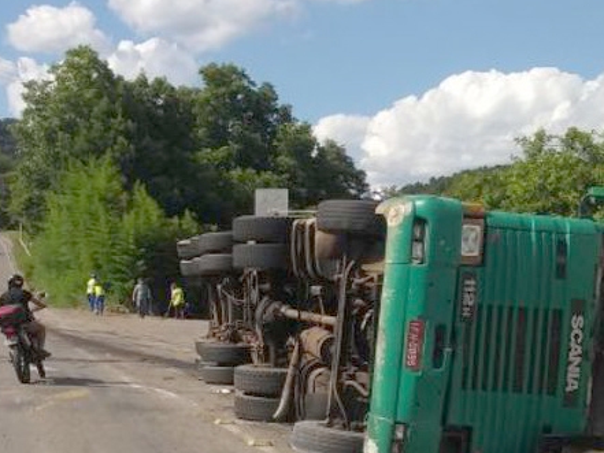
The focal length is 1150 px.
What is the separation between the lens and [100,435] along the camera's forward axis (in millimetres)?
11960

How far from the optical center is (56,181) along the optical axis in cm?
7016

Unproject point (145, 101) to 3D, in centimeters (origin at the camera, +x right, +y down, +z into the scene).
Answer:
(-933, -747, 6974)

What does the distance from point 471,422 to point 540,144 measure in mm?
37711

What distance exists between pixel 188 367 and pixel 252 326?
24.9ft

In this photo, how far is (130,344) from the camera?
2925 centimetres

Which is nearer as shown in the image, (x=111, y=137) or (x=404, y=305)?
(x=404, y=305)

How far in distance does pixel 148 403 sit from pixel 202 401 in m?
0.79

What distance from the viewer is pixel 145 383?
17875mm

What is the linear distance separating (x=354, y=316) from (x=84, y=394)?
6023 millimetres

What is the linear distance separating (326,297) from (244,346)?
123 inches

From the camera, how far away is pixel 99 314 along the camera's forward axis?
48.4 meters

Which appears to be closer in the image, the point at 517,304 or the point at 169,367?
the point at 517,304

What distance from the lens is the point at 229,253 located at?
15.7 metres

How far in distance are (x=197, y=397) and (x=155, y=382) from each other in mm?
2281

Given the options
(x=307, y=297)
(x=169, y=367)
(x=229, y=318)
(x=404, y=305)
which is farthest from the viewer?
(x=169, y=367)

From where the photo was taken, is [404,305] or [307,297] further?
[307,297]

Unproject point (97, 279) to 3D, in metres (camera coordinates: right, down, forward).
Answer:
(-9.46, 2.49, 54.10)

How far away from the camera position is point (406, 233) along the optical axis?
957 cm

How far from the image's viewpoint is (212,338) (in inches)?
644

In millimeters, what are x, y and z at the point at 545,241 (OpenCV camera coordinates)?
(2112, 131, 9842)

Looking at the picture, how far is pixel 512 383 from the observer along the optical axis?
9.77 m

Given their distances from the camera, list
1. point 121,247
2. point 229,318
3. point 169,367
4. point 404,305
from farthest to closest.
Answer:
point 121,247
point 169,367
point 229,318
point 404,305
